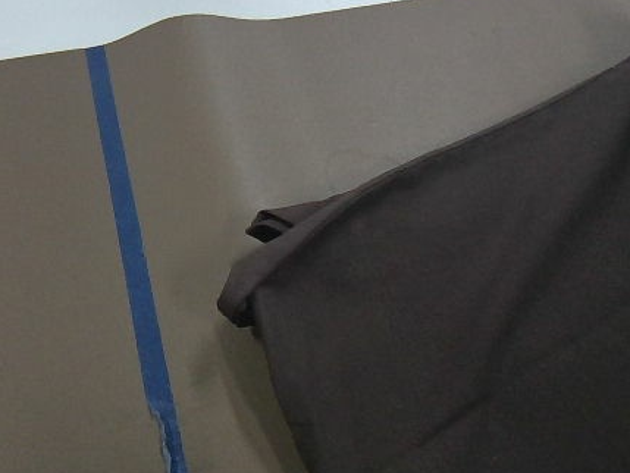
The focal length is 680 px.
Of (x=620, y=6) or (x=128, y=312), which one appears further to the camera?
(x=620, y=6)

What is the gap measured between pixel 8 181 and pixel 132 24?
0.250m

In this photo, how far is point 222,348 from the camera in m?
0.275

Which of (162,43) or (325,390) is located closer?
(325,390)

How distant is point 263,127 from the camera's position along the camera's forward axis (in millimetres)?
338

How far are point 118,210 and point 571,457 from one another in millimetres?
214

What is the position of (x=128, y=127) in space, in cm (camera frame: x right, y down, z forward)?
(-9.1, -5.3, 33.0)

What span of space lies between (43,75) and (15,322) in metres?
0.138

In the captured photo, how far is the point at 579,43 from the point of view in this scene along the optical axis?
38.8 cm

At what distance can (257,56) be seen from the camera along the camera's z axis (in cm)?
36.2

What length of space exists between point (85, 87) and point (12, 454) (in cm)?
18.3

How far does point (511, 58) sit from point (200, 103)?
17.0 centimetres

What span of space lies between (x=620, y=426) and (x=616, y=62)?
0.680 feet

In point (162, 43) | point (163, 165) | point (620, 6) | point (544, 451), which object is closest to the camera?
point (544, 451)

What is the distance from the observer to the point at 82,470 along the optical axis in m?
0.245

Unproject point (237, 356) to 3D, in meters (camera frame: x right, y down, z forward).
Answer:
(-0.032, 0.048, 0.274)

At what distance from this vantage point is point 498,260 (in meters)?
0.309

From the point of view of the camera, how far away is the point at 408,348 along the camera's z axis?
28.2 cm

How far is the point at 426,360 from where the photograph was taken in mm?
280

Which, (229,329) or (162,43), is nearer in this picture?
(229,329)

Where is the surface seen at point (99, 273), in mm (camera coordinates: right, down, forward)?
(-92, 16, 288)

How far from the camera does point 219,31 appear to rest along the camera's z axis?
0.367m

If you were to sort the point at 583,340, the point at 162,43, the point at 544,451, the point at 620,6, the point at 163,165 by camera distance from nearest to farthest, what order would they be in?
the point at 544,451
the point at 583,340
the point at 163,165
the point at 162,43
the point at 620,6
